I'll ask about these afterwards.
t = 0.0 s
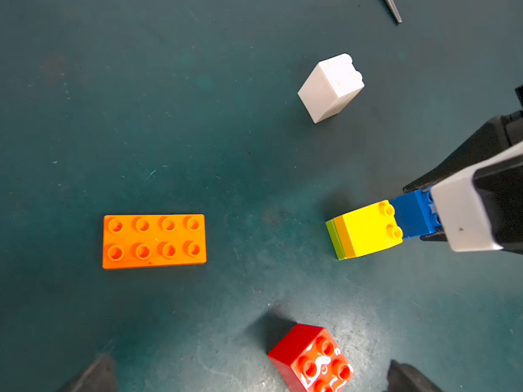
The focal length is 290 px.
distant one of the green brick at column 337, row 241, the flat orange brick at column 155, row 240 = the green brick
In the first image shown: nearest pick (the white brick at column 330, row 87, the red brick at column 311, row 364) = the red brick
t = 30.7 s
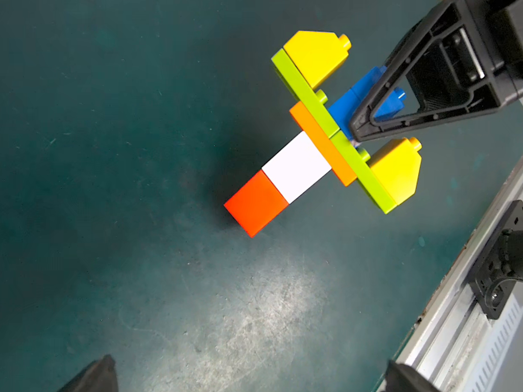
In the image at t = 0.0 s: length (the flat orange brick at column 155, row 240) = 6.3 centimetres
